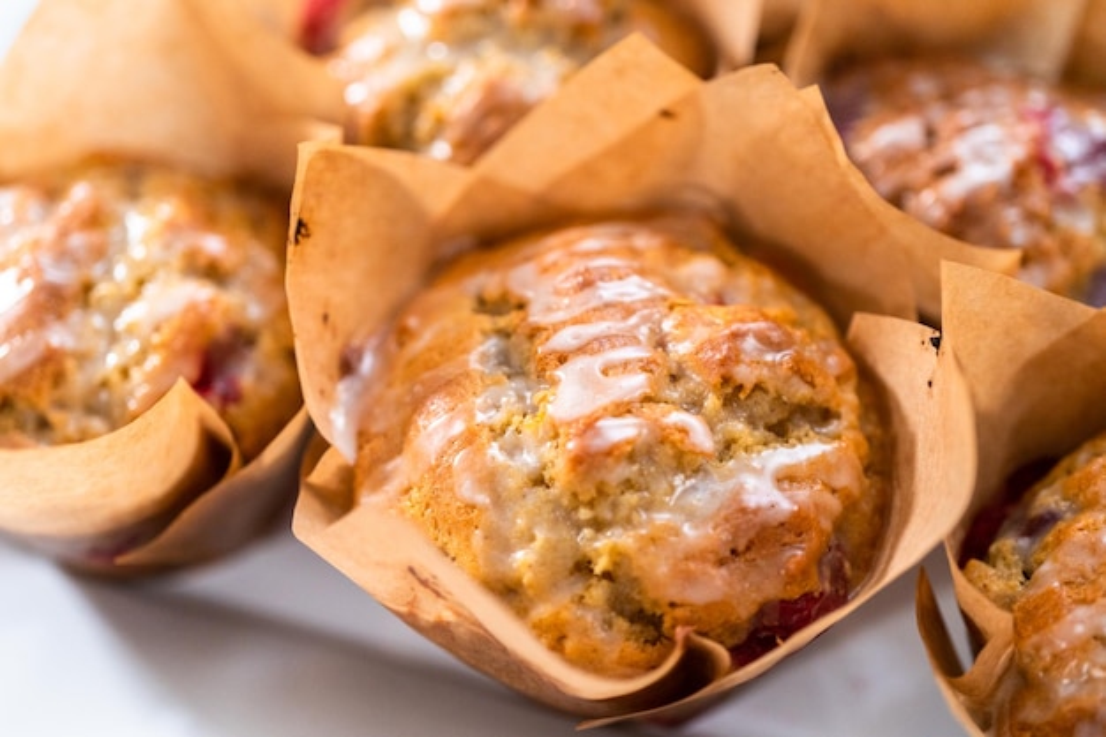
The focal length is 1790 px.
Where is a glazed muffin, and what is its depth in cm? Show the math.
Pixel: (628, 439)
Edges: (352, 349), (882, 524)
Apparent size = sqrt((882 - 352)**2 + (524 - 349)**2) = 558 px
Actual size ~ 7.5 cm
Distance from the camera = focal length * actual size / apparent size = 1790 * 7.5 / 558 = 24.1 cm
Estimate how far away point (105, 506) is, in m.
0.259
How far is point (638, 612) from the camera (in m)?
0.233
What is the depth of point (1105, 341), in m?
0.249
